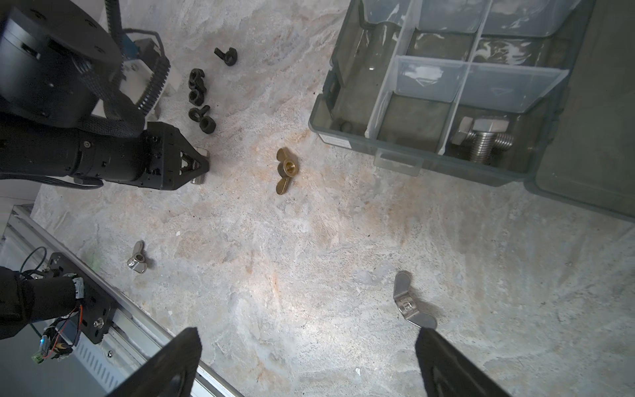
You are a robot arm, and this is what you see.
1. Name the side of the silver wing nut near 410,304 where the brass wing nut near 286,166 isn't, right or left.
Right.
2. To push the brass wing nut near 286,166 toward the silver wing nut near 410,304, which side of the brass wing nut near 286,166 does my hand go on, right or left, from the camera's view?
Left.
